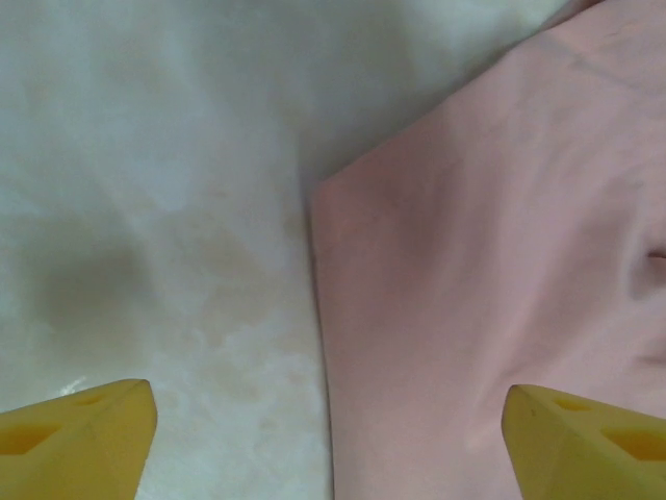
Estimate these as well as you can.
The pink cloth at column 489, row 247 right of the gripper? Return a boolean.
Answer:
True
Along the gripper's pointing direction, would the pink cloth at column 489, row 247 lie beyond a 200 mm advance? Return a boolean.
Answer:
False
